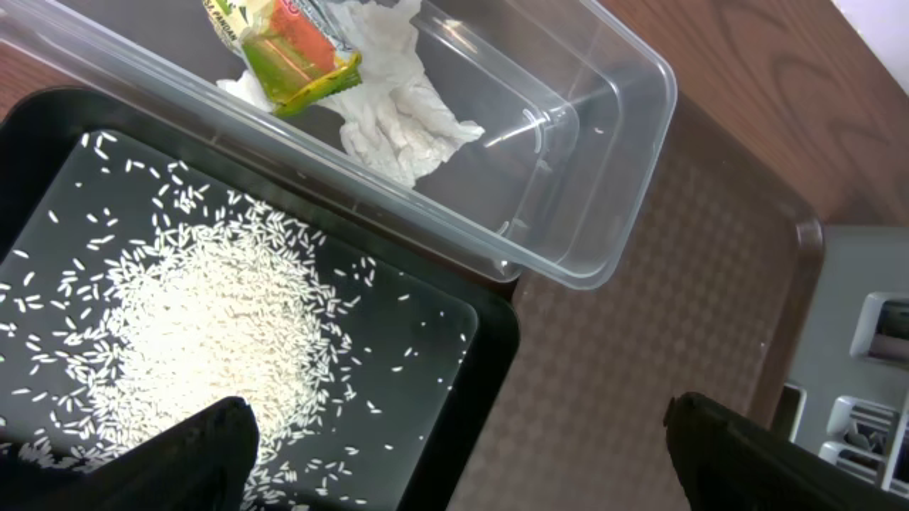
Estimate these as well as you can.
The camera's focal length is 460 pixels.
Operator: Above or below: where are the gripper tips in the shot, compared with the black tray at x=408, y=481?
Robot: Above
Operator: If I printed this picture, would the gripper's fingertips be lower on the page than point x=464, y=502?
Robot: No
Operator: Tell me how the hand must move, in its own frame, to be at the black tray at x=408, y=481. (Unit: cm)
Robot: Left by 3.2 cm, then down by 19.7 cm, then forward by 13.7 cm
